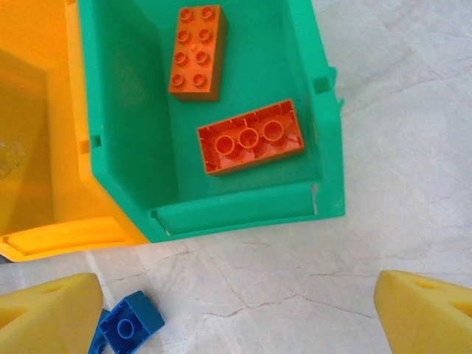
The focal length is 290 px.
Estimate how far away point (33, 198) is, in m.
0.232
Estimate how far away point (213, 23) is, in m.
0.199
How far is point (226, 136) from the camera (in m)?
0.186
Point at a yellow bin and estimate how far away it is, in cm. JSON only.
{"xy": [56, 210], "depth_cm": 24.7}
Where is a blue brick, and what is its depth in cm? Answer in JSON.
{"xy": [135, 320], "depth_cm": 20.0}
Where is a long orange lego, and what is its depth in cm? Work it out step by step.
Location: (262, 136)
Endpoints: (201, 151), (298, 125)
Apparent span = √((298 - 201)² + (151 - 125)²) = 100 px
Real span ≈ 6.4 cm
Distance = focal length · real span / apparent span = 290 · 6.4 / 100 = 18.6 cm
